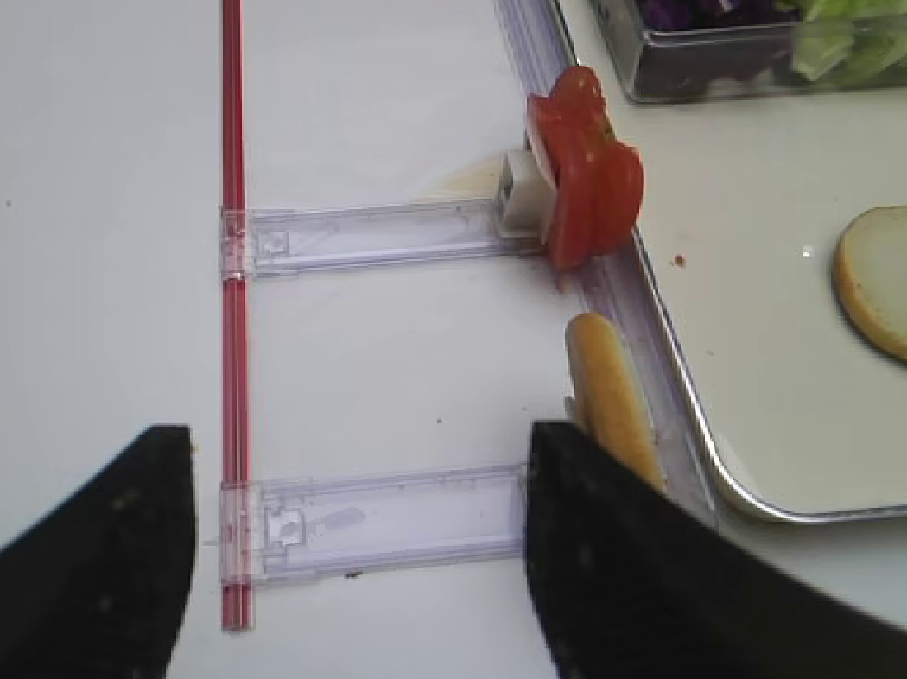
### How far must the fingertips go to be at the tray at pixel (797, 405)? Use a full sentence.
The tray at pixel (797, 405) is located 0.300 m from the end effector's fingertips.

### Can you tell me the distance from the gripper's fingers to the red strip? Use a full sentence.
The separation between the fingertips and the red strip measures 0.235 m.

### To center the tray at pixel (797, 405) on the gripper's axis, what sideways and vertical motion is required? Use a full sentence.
The in-plane displacement from the gripper axis to the tray at pixel (797, 405) amounts to 0.186 m to the right and 0.106 m down.

